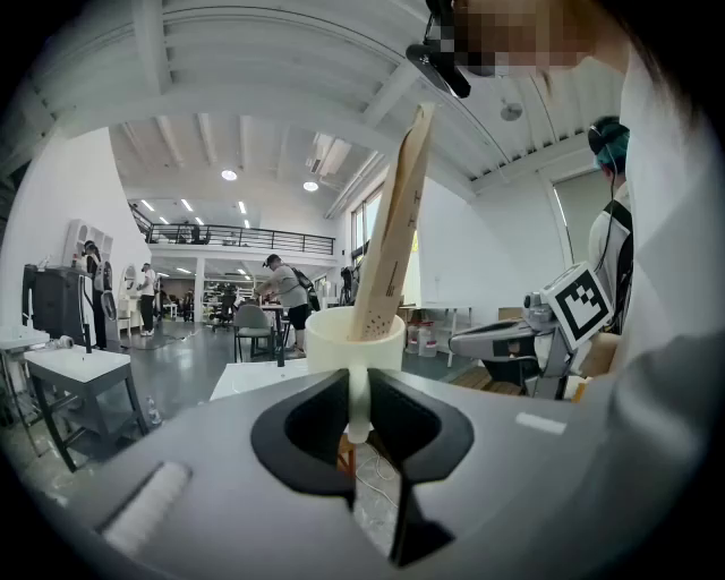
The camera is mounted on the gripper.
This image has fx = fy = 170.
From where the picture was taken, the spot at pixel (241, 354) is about 2.230 metres away.
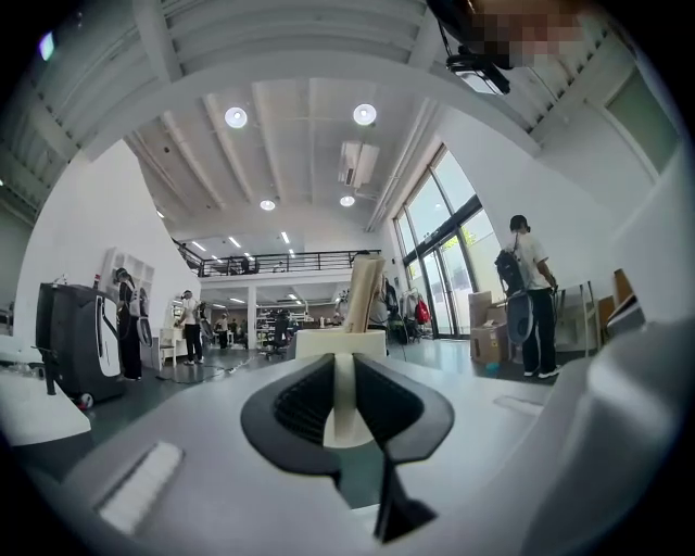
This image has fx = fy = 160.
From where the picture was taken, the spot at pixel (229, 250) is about 7.414 metres away.
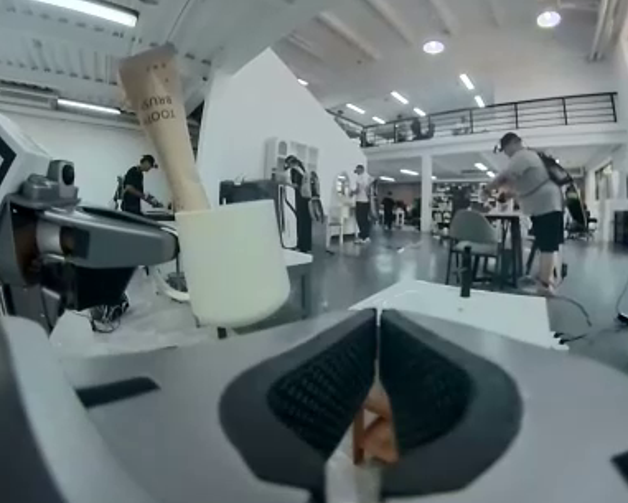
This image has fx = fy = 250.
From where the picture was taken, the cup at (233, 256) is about 0.200 metres away.
